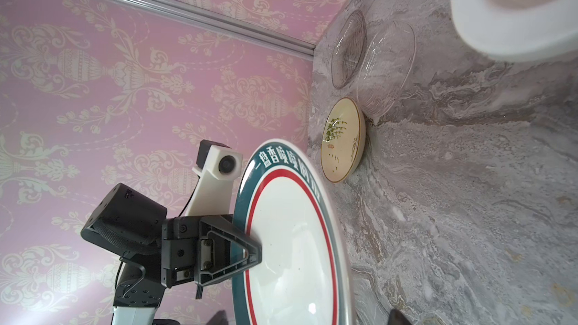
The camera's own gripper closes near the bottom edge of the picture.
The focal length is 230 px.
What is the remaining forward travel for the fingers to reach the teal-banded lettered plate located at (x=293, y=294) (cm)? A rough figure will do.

6

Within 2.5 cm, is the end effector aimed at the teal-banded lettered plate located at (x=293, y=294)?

no

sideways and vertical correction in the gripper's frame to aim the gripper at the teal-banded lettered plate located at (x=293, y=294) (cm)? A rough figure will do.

left: 1, then down: 5

